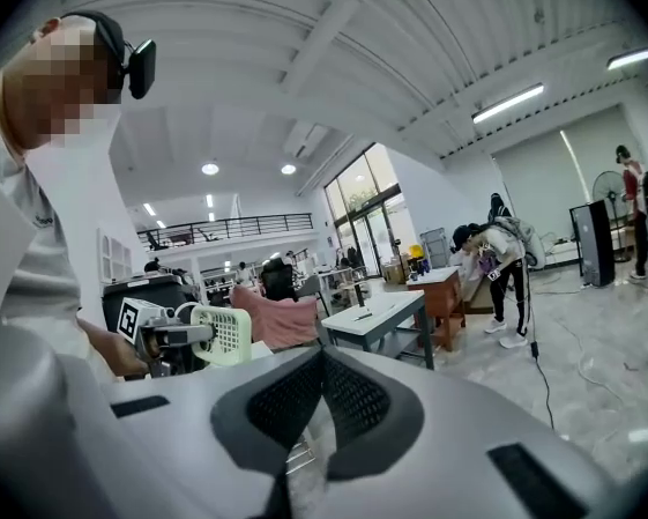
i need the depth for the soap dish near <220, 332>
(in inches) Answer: Approx. 9 in
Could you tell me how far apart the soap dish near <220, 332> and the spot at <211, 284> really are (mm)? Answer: Approx. 7266 mm
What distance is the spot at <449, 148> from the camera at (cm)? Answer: Approx. 297 cm
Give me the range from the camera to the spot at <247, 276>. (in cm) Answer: Approx. 534 cm
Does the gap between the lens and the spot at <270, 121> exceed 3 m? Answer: Yes
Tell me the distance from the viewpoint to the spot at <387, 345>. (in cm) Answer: Approx. 124 cm
